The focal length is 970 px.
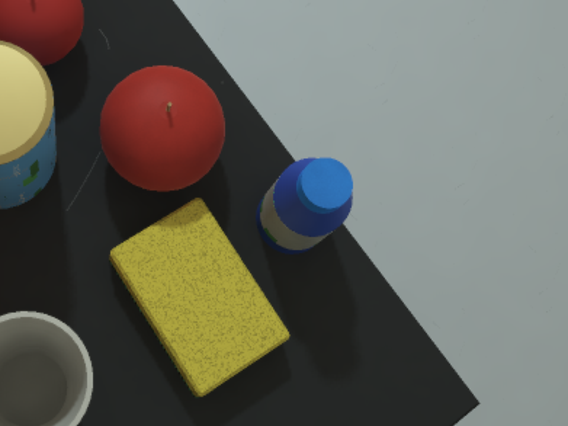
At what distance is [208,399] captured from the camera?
61.0cm

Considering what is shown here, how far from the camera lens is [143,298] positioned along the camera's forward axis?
589mm

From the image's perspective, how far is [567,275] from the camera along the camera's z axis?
1.35m

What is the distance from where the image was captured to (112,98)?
583 millimetres

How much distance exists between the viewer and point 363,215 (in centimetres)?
130.5

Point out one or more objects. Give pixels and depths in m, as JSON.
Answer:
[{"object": "bottle", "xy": [305, 204], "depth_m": 0.560}]

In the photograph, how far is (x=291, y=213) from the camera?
57.2 centimetres

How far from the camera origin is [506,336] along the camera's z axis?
51.51 inches

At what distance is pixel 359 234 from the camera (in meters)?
1.30
